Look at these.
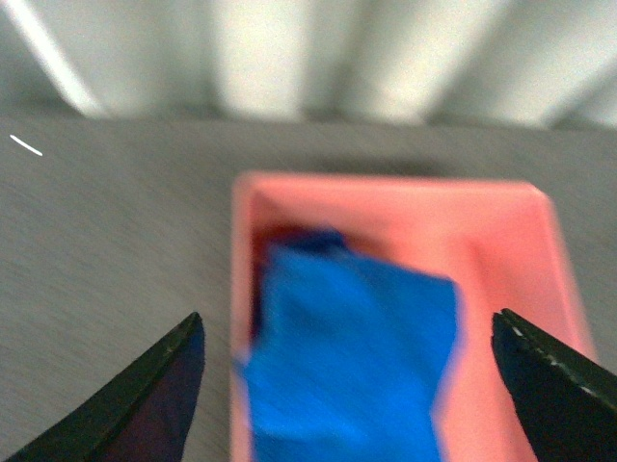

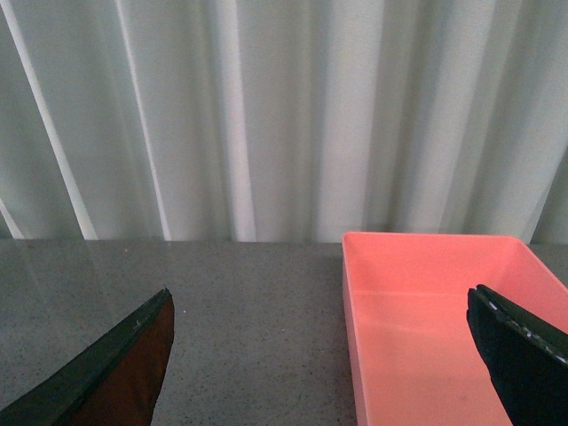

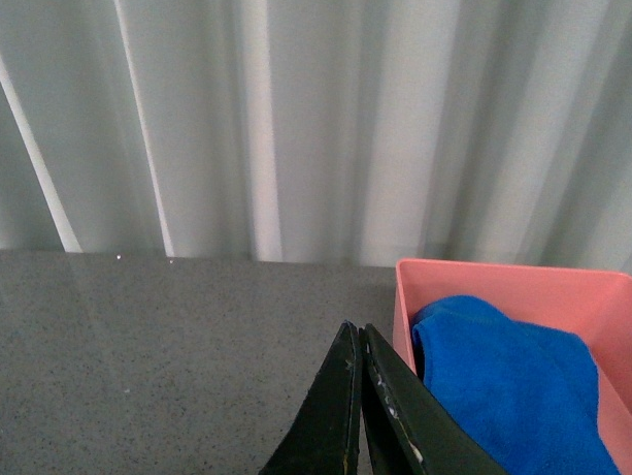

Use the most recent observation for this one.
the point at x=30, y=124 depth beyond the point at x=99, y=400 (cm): 10
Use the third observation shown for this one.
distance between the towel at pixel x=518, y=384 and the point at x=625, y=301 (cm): 20
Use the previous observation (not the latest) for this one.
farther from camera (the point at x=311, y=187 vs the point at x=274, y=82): point at x=311, y=187
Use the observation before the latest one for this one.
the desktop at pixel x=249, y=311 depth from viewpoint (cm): 51
